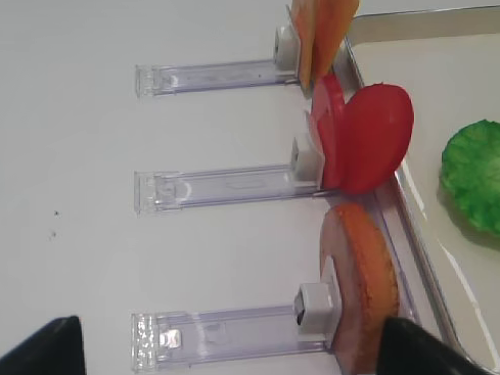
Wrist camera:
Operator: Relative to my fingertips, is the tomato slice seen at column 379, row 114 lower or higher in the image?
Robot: Higher.
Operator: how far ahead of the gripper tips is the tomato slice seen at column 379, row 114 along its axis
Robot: Approximately 22.6 cm.
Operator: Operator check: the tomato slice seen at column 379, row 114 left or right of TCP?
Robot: Right.
